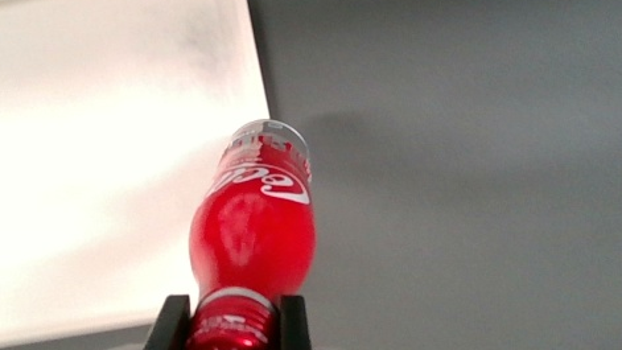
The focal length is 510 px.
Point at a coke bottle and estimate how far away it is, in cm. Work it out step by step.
Position in the image: (251, 235)
Edge pixels: (192, 264), (308, 269)
Apparent span = √((308 - 192)² + (269 - 264)²) = 116 px
True span ≈ 4.3 cm
Distance = focal length × true span / apparent span = 510 × 4.3 / 116 = 18.9 cm
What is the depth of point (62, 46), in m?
0.377
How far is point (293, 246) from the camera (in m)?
0.184
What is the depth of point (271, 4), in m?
0.369
